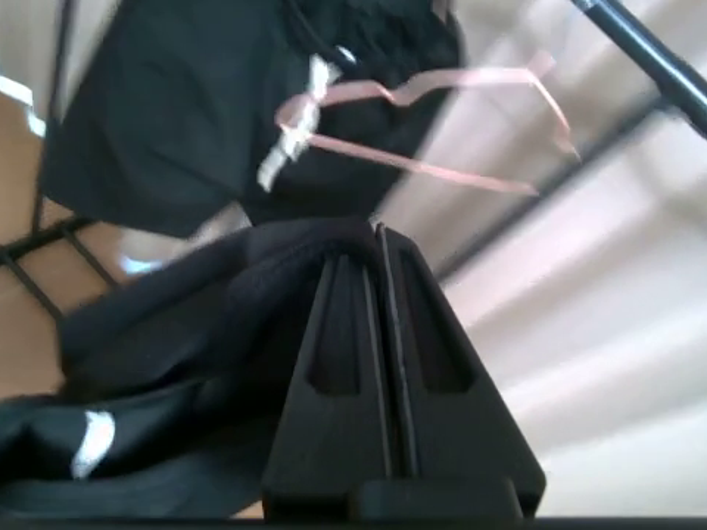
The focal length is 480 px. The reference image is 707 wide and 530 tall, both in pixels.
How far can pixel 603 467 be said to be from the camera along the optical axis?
0.90 m

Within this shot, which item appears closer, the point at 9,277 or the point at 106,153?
the point at 106,153

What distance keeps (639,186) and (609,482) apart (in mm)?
561

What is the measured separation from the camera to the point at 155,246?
4.431 feet

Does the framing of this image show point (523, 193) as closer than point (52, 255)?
Yes

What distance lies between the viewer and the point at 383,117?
0.68 meters

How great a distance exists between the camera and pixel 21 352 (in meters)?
1.11

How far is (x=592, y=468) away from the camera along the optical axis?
910 millimetres

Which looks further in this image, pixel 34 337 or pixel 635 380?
pixel 34 337

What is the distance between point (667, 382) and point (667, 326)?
0.11 metres

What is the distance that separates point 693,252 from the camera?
66.2 cm

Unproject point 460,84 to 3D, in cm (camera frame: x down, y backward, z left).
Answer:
(-26.6, -71.3, -15.6)

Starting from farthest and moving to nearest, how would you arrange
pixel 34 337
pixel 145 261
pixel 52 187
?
1. pixel 145 261
2. pixel 34 337
3. pixel 52 187

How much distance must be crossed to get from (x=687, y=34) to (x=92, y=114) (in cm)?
69.9

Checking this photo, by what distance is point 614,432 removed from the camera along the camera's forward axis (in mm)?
836

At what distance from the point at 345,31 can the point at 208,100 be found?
0.18 m

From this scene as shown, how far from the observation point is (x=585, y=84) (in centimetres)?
66.0

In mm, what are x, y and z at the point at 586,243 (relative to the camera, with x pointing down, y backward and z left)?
(-34, -780, -371)

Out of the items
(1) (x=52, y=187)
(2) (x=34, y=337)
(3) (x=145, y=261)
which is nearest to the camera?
(1) (x=52, y=187)

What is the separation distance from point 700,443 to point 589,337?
0.24m

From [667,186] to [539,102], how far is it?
0.21 meters

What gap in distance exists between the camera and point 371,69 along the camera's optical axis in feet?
1.88

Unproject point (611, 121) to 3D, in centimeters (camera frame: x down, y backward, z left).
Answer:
(-18.6, -63.2, -33.4)
